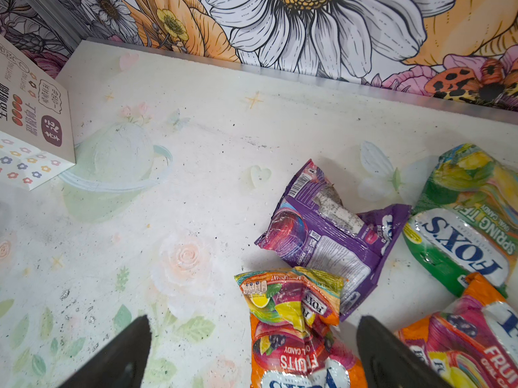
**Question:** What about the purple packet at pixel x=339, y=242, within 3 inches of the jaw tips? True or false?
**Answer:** False

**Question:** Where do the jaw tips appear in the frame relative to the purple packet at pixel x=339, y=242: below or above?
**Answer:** In the frame, the jaw tips are below the purple packet at pixel x=339, y=242.

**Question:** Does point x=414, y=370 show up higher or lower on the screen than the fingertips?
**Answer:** Point x=414, y=370 is lower in the picture.

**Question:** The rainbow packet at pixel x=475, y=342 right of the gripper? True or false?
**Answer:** True

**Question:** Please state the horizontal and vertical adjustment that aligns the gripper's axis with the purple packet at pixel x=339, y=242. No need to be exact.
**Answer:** To center the purple packet at pixel x=339, y=242 on the tool axis, the gripper moves 0.10 meters to the right and 0.06 meters down.

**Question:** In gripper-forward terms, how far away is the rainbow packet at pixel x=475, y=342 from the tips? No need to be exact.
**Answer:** Something like 0.06 meters.

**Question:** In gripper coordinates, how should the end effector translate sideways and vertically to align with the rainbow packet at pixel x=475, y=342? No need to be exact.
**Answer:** It's 0.21 meters to the right and 0.11 meters down in the gripper's frame.

